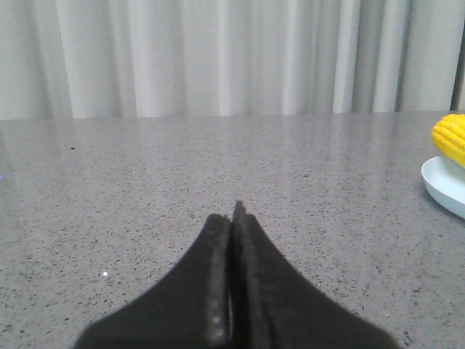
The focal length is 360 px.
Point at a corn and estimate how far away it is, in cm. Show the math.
Pixel: (447, 132)
Endpoints: (448, 115), (448, 156)
Size in pixels = 156 − 115 = 41 px
Physical size ≈ 4.9 cm
Depth = focal length × physical size / size in pixels = 360 × 4.9 / 41 = 43.0 cm
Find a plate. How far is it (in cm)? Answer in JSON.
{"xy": [443, 174], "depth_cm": 40.4}
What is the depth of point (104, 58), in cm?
71.2
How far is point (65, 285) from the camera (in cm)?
25.1
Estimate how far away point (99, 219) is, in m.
0.338
